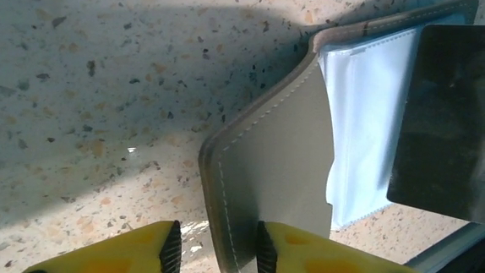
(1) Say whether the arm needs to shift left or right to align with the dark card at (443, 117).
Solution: right
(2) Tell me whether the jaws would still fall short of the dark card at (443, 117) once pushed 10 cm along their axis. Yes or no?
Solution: no
